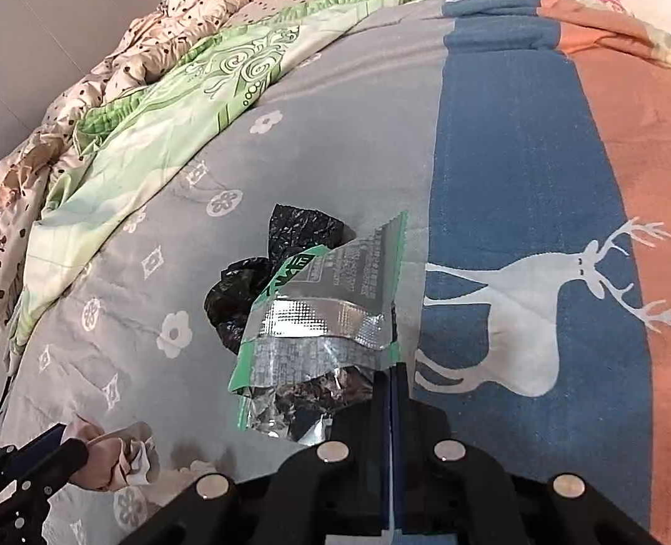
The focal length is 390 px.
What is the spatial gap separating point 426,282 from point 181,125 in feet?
1.648

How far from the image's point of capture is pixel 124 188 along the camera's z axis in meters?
0.537

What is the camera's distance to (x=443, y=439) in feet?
0.274

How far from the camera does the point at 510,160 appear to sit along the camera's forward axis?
0.814 ft

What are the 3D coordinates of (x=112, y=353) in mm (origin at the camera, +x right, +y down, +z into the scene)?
(-246, 85, 361)

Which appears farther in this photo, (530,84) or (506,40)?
(506,40)

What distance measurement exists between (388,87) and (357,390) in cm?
35.1

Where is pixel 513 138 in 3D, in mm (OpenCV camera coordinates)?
(132, -103, 257)

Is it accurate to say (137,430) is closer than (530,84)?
Yes

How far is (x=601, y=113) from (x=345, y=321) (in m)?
0.269

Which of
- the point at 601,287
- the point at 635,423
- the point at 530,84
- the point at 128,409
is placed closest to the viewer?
the point at 635,423

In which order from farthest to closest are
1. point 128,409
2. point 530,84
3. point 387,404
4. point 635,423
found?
point 128,409, point 530,84, point 635,423, point 387,404

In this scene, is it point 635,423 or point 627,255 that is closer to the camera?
point 635,423

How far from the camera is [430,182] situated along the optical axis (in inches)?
10.88

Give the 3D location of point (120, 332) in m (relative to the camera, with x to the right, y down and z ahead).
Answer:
(-0.237, 0.063, 0.369)

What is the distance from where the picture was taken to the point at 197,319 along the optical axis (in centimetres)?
32.1

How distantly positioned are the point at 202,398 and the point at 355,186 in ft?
0.688

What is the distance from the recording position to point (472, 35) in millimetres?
347

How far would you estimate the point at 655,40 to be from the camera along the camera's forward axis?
0.706 feet

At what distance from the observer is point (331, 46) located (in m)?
0.509

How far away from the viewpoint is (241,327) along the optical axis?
25.1 centimetres

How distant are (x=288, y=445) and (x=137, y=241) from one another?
0.351 m

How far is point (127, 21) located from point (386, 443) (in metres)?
2.339
